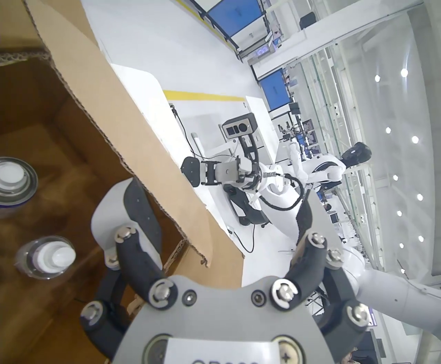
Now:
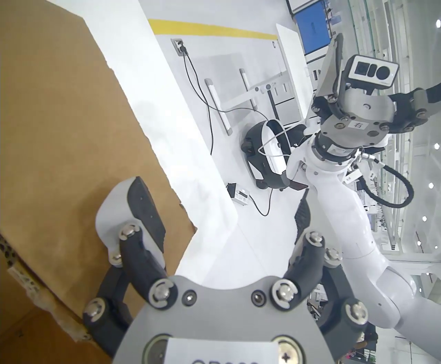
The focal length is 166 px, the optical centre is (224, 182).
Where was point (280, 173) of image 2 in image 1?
[260, 209]
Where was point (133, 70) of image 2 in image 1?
[164, 135]
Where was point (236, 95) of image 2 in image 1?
[217, 145]
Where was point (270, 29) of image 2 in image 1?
[241, 93]
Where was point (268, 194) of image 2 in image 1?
[251, 231]
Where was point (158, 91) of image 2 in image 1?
[177, 147]
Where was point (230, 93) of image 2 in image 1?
[212, 144]
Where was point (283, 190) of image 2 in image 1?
[264, 226]
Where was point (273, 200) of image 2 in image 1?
[256, 237]
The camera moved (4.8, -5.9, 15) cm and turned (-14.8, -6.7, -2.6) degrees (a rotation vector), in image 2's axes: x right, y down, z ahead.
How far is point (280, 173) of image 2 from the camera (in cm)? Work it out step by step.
Match in image 1: (260, 209)
Lens distortion: small
With the camera's turn undone = (260, 209) rotated by (14.8, 6.7, 2.6) degrees = (280, 168)
Disparity in y = 168 - 173 = -5 px, too small to triangulate
Depth ~ 168.5 cm
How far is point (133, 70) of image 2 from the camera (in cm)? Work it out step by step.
Match in image 1: (164, 135)
Lens distortion: too large to triangulate
Depth ~ 26.5 cm
